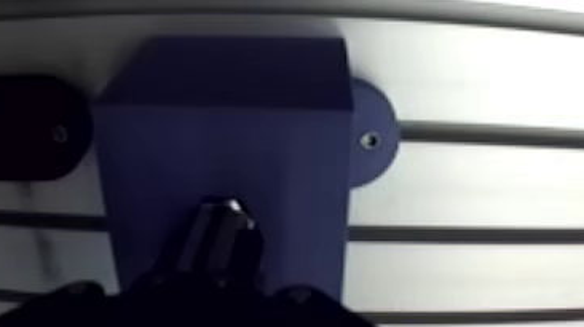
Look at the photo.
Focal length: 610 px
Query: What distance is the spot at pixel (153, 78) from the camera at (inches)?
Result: 7.3 inches
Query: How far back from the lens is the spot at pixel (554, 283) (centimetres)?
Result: 27.5 centimetres
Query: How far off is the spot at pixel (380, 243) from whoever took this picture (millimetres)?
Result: 268 millimetres
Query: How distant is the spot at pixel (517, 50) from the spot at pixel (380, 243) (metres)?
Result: 0.103 metres
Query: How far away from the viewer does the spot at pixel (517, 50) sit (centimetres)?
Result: 22.2 centimetres
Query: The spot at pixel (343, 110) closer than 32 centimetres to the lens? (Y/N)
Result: Y
